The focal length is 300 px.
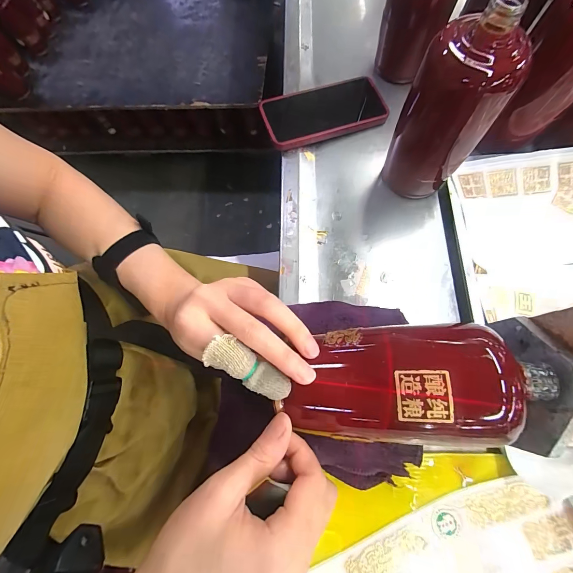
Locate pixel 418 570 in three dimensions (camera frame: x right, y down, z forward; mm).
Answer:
(112, 239, 256)

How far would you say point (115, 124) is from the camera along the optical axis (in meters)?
1.121

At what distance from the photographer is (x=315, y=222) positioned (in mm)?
365

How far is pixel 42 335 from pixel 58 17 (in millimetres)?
1513

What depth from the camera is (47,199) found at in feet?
0.910

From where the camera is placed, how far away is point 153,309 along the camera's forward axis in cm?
28.9

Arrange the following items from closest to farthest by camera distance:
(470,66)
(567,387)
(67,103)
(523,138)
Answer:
1. (567,387)
2. (470,66)
3. (523,138)
4. (67,103)

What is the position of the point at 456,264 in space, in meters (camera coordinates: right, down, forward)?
(0.199, -0.027, 0.342)

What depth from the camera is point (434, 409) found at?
18.4cm

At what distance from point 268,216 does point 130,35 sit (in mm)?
828

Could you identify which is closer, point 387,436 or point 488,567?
point 387,436

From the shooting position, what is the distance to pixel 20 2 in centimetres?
99.8

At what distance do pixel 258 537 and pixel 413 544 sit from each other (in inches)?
6.85

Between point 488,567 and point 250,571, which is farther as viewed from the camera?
point 488,567

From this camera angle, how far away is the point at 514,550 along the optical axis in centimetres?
25.6

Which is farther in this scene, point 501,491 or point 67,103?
point 67,103

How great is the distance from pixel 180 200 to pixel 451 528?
124.8 cm

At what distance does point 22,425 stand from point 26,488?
54mm

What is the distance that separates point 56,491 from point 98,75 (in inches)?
49.93

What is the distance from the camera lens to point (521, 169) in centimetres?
35.4

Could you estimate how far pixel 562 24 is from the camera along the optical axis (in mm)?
269

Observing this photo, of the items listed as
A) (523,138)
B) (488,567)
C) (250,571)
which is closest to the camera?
(250,571)

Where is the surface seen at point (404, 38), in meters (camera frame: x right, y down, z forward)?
(0.186, -0.391, 0.448)
